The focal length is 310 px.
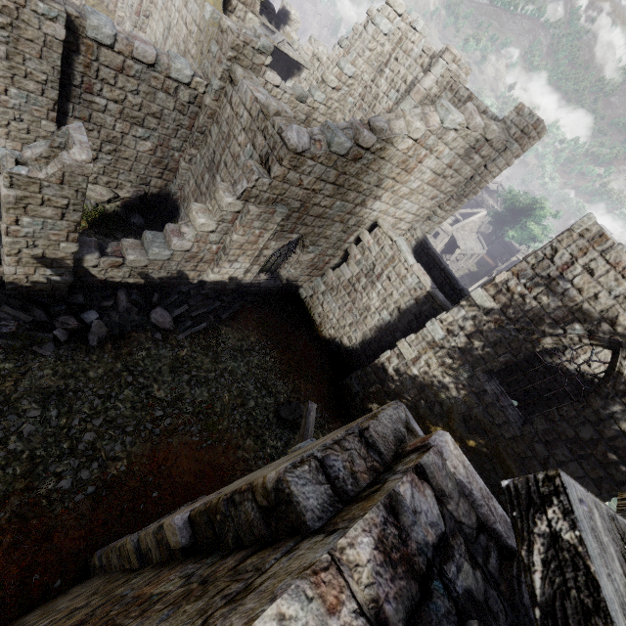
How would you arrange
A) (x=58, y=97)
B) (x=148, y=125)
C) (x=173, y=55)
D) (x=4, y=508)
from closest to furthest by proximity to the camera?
(x=4, y=508) < (x=58, y=97) < (x=173, y=55) < (x=148, y=125)

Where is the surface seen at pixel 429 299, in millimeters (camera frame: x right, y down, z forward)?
(4402, -497, 11789)

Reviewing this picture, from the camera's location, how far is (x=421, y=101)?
1534 centimetres

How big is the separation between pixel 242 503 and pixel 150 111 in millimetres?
13186

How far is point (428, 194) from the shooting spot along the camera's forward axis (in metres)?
13.7

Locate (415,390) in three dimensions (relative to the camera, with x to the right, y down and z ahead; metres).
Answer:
(3.60, 2.74, 11.03)

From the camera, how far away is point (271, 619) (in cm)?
91

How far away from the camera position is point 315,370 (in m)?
13.7

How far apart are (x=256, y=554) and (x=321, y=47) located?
27025 mm

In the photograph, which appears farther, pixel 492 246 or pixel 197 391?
pixel 492 246

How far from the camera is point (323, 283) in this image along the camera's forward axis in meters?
15.4

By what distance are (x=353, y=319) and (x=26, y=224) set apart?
1123 cm

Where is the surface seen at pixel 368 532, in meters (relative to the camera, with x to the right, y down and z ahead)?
(0.22, 0.88, 1.25)

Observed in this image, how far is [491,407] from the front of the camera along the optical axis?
9375 millimetres

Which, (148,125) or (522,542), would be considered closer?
(522,542)

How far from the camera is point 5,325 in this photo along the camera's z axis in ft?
26.8

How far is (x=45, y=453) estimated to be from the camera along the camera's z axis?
284 inches

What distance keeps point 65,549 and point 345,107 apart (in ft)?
72.6

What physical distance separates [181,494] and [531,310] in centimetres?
1058

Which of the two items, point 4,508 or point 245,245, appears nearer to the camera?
point 4,508

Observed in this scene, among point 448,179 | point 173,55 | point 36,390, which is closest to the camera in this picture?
point 36,390

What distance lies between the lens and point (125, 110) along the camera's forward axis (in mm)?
10492

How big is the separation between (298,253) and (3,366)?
10038 mm
